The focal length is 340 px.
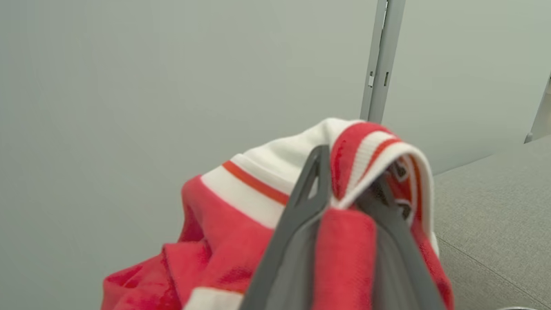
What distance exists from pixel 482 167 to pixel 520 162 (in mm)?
92

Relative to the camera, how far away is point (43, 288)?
600mm

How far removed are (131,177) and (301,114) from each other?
334 millimetres

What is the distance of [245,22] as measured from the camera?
566 millimetres

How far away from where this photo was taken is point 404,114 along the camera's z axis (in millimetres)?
868

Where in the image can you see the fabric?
(341,259)

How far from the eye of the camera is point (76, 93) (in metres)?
0.503

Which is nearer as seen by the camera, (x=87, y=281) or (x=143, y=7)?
(x=143, y=7)

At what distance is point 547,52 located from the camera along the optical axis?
1.102 meters

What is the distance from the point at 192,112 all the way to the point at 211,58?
96mm

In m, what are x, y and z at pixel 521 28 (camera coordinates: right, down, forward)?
(0.805, -0.415, 0.964)

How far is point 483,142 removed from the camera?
1130 mm

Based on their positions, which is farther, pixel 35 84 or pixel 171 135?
pixel 171 135

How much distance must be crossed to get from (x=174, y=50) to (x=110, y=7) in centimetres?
9.8

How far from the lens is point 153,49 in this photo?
522mm

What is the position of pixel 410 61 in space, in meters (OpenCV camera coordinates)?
(0.339, -0.237, 0.795)

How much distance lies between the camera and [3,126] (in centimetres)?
48.1

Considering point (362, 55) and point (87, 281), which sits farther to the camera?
point (362, 55)
